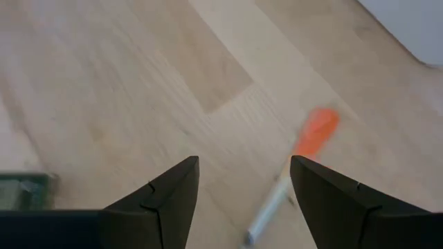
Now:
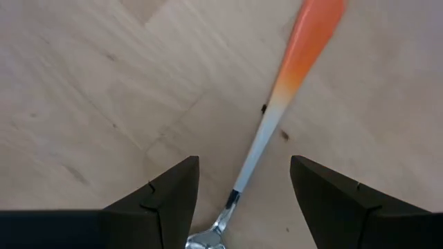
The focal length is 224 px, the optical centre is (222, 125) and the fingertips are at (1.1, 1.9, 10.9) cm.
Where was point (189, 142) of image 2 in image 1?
[224, 194]
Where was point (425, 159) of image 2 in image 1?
out of view
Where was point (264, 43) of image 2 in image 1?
[282, 136]
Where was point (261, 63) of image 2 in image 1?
[278, 147]
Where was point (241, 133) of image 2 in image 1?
[258, 192]
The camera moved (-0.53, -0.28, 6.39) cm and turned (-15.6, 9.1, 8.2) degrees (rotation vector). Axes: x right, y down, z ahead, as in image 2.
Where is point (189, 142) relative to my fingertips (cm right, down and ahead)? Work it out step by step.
In image 1: (224, 194)
Lens distortion: small, but there's too little parallax to triangulate reliably
Estimated depth ≈ 12.0 cm
Right of the camera = (x − centre x) × depth / focal length = (189 − 222) × 12.0 / 224 = -1.8 cm
Down from the camera = (y − centre y) × depth / focal length = (142 − 125) × 12.0 / 224 = 0.9 cm
From the fingertips = (right, down, depth) − fingertips = (-1.8, 0.9, 12.0) − (1.1, 1.9, 10.9) = (-2.9, -1.0, 1.1) cm
Is that point where the fingertips would close? maybe
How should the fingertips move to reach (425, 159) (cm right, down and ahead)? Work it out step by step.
In image 1: out of view, so can't triangulate
Estimated depth ≈ 12.6 cm
Right of the camera = (x − centre x) × depth / focal length = (425 − 222) × 12.6 / 224 = 11.4 cm
Down from the camera = (y − centre y) × depth / focal length = (159 − 125) × 12.6 / 224 = 1.9 cm
From the fingertips = (right, down, depth) − fingertips = (11.4, 1.9, 12.6) − (1.1, 1.9, 10.9) = (10.3, 0.0, 1.7) cm
Is that point where the fingertips would close? no
